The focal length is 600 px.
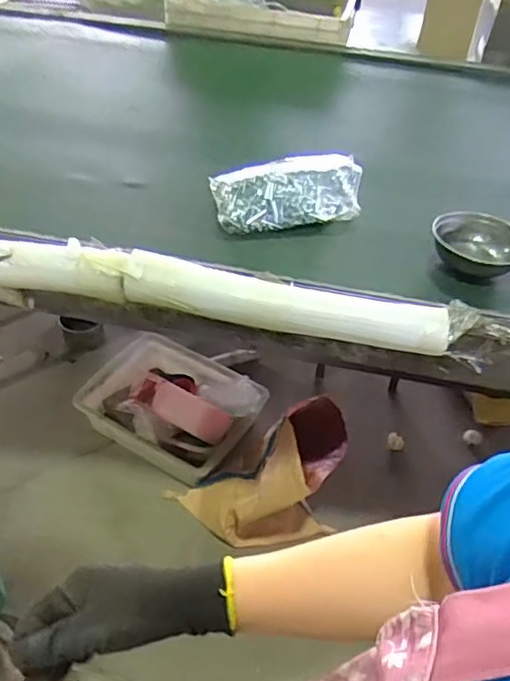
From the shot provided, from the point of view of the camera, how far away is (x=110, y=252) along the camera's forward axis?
0.956 meters

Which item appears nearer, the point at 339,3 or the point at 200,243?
the point at 200,243

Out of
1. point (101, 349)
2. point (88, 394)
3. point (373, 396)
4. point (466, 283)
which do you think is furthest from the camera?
point (101, 349)

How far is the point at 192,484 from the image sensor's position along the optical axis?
5.585ft

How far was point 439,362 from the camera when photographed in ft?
3.052

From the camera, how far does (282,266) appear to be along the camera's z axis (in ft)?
3.486

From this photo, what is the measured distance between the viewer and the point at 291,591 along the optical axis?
40.5 cm

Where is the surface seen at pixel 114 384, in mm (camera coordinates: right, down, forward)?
(-434, 136, 1849)

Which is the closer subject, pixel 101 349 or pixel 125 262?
pixel 125 262

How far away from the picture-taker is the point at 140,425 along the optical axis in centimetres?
173.8

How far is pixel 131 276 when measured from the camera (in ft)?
3.014

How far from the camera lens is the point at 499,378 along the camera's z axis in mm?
931

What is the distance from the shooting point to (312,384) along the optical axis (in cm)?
219.1

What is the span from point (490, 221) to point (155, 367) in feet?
4.068

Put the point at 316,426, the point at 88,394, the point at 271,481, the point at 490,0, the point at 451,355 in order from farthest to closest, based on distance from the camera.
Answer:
1. the point at 490,0
2. the point at 88,394
3. the point at 316,426
4. the point at 271,481
5. the point at 451,355

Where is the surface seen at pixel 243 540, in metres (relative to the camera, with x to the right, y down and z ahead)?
(-0.031, 0.543, 1.612)

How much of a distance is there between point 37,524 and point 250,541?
56.5 cm

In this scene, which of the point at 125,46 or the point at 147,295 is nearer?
the point at 147,295

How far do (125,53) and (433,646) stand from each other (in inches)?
68.15

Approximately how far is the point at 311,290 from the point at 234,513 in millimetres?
811

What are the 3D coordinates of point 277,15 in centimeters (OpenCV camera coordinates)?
(6.8, -99.2, 188.4)

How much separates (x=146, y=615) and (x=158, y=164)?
1.001 metres

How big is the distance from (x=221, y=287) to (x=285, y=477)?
0.614 meters
